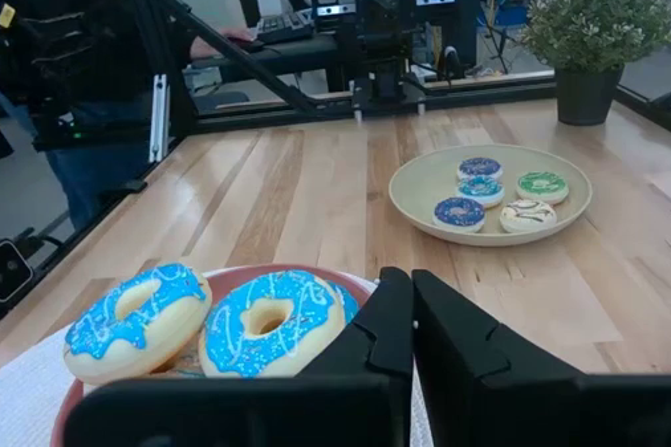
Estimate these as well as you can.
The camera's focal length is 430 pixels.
### Would sliding the light blue donut @ 97,329 a little rightward in the image bring it nearer to the tiny blue sprinkled donut @ 460,212?
yes

### After exchanging the positions of the blue-iced donut @ 142,321 and the tiny blue sprinkled donut @ 460,212, would the camera see the tiny blue sprinkled donut @ 460,212 as the more distant of the two?
no

### Which is nearer the right edge of the frame, the blue-iced donut @ 142,321 or the tiny blue sprinkled donut @ 460,212?
the tiny blue sprinkled donut

### If this were one lens of a stereo pair, which would show the larger disparity between left and right images: the light blue donut @ 97,329 or the tiny blue sprinkled donut @ 460,212?
the light blue donut

### Which side edge of the image is the blue-iced donut @ 142,321 close to, right or left?
left

